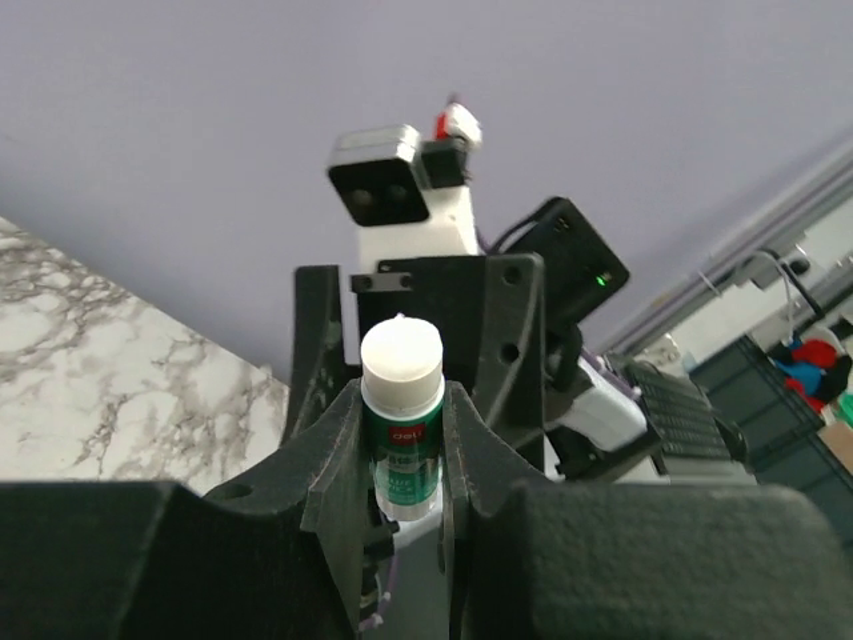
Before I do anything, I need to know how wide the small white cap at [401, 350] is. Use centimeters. 1.7 centimeters
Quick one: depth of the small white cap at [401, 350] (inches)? 4.4 inches
